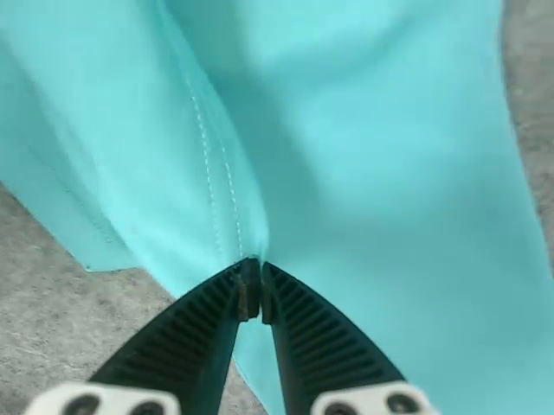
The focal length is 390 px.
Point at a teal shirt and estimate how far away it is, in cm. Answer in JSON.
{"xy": [372, 139], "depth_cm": 14.5}
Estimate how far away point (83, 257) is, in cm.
18.1
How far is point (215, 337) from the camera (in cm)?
9.5
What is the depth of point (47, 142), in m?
0.155
